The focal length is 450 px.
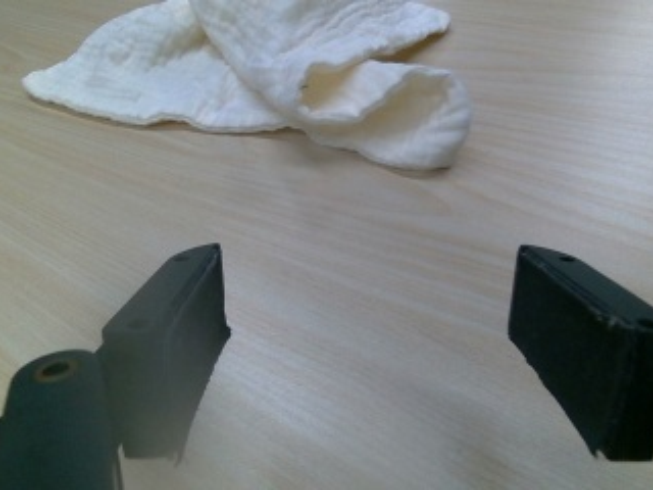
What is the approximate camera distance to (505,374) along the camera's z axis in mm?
136

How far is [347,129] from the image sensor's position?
0.213 m

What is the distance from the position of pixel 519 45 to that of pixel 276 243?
19.5 cm

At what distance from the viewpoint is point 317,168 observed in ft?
0.681

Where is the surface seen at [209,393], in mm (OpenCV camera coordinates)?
(-38, 47, 142)

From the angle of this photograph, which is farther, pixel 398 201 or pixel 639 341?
pixel 398 201

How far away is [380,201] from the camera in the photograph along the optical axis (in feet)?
0.622

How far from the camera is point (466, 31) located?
278 millimetres

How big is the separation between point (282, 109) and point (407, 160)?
2.62 inches

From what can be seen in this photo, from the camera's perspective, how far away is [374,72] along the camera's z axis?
208 millimetres

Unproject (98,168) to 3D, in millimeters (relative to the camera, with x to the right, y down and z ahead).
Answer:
(-116, -39, 226)

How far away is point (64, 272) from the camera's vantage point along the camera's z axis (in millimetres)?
182

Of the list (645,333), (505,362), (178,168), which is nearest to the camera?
(645,333)

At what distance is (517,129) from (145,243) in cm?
17.8

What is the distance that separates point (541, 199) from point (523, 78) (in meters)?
0.093

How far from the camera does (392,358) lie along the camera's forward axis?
0.143 m

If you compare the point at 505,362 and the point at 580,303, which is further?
the point at 505,362

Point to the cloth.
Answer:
(274,70)
